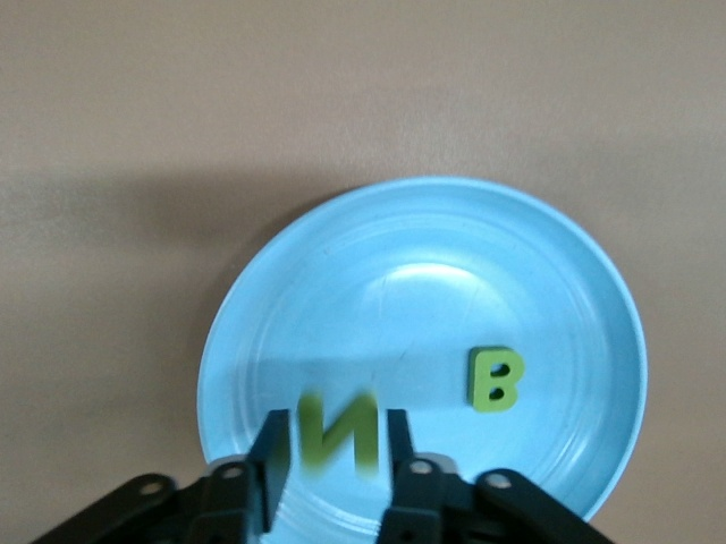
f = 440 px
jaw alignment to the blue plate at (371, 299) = Right: 1.4 centimetres / up: 4.4 centimetres
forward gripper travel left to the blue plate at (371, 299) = 3.9 centimetres
